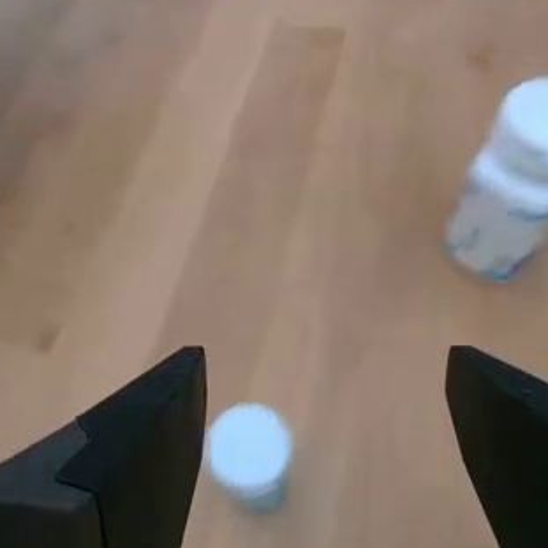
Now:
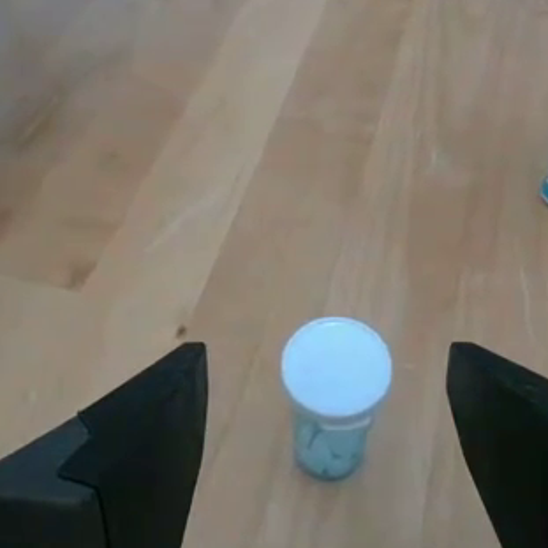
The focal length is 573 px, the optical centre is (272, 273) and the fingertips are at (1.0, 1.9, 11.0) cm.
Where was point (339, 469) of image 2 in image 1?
[268, 505]
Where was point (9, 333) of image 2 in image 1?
out of view
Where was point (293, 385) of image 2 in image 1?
[217, 462]
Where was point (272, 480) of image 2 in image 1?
[214, 517]
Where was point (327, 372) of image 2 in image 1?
[243, 450]
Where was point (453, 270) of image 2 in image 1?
[370, 320]
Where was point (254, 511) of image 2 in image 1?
[201, 542]
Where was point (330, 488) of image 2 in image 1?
[262, 520]
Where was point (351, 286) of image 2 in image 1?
[283, 338]
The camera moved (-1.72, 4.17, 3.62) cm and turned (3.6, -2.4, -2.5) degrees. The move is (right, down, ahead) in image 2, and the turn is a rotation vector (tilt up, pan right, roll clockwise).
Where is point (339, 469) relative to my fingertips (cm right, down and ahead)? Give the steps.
Same point in image 1: (268, 505)
Lens distortion: small
Without the rotation = (268, 505) rotated by (-3.6, 2.4, 2.5) degrees = (281, 548)
Shift in y = 548 - 469 = 79 px
Pixels from centre = 548 - 273 = 275 px
Depth = (focal length · move down - pixels from centre · move ahead) / shift = (573 · 4.17 - 275 · 3.62) / 79 = (2389.41 - 995.5) / 79 = 1393.91 / 79 = 17.6 cm
Right of the camera = (x - centre x) · depth / focal length = (339 - 272) · 17.6 / 573 = 2.1 cm
Down from the camera = (y - centre y) · depth / focal length = (469 - 273) · 17.6 / 573 = 6.0 cm
Offset = (right, down, depth) - fingertips = (2.1, 6.0, 17.6) - (1.0, 1.9, 11.0) = (1.1, 4.1, 6.6) cm
If I closed now, would that point be between the fingertips? no
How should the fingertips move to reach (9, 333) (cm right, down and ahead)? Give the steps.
Same point in image 1: out of view, so can't triangulate
Depth by eye ≈ 21.3 cm
Right of the camera = (x - centre x) · depth / focal length = (9 - 272) · 21.3 / 573 = -9.8 cm
Down from the camera = (y - centre y) · depth / focal length = (333 - 273) · 21.3 / 573 = 2.2 cm
Offset = (right, down, depth) - fingertips = (-9.8, 2.2, 21.3) - (1.0, 1.9, 11.0) = (-10.8, 0.3, 10.3) cm
If I closed now, would that point be between the fingertips? no
